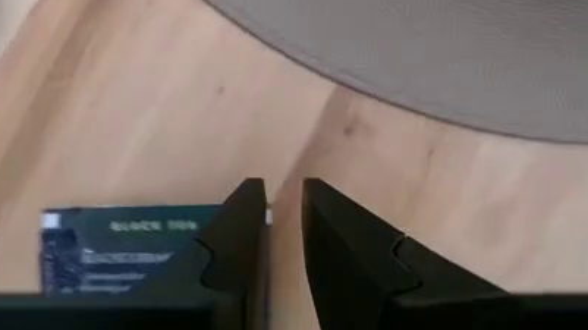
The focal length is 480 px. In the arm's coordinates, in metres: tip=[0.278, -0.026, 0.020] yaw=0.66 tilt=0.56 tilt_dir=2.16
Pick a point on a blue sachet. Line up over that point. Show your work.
Blue sachet: at (129, 248)
Where the gripper would land: (272, 206)
Error right in the image ≈ -0.041 m
Error up in the image ≈ -0.012 m
Image right, in the arm's axes = (cos(yaw), sin(yaw)) = (cos(0.66), sin(0.66)) = (0.790, 0.613)
Image up, in the arm's axes = (-sin(yaw), cos(yaw)) = (-0.613, 0.790)
Move = error right × image right + error up × image up = -0.041 × (0.790, 0.613) + (-0.012) × (-0.613, 0.790) = (-0.025, -0.035) m
New position = tip + move = (0.278, -0.026) + (-0.025, -0.035) = (0.253, -0.061) m
Length of the move = √((-0.025)² + (-0.035)²) = 0.043 m
Lined up to begin with (within 0.02 m)? 0.043 ≥ 0.02, so no
